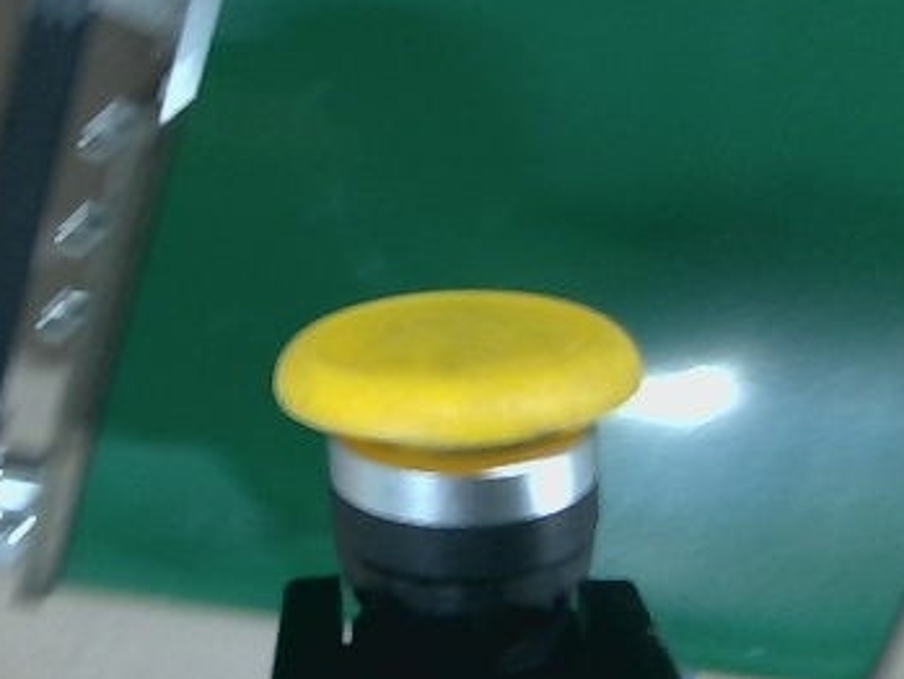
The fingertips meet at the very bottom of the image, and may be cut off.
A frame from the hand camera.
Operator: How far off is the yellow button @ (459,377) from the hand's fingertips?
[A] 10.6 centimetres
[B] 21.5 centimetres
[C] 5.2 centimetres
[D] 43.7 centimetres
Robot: C
